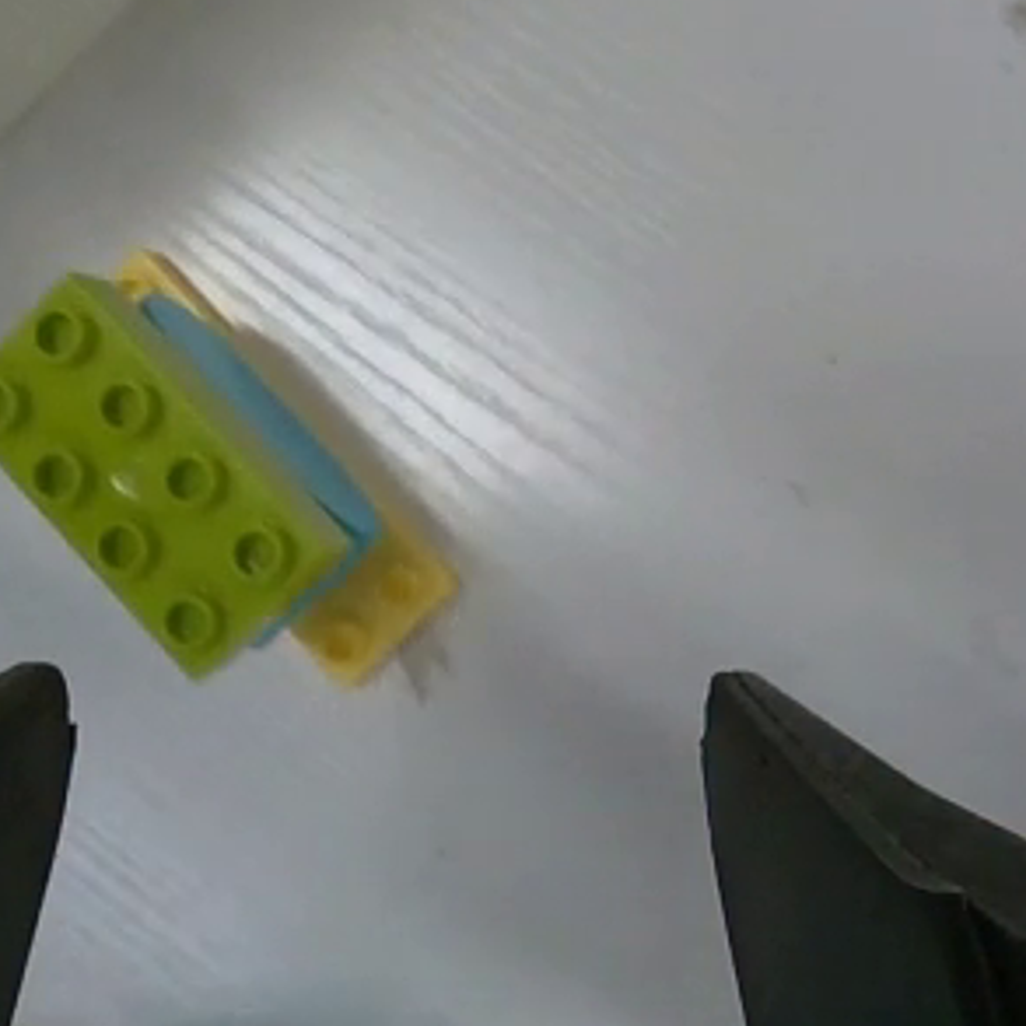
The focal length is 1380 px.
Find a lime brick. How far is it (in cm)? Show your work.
Pixel: (89, 407)
Edge pixels: (15, 331), (275, 615)
Span in pixels = √((275 - 15)² + (615 - 331)²) = 385 px
Physical span ≈ 6.4 cm
Distance = focal length × physical span / span in pixels = 1380 × 6.4 / 385 = 22.9 cm
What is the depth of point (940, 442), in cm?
26.4
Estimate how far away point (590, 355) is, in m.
0.275
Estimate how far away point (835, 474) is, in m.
0.268
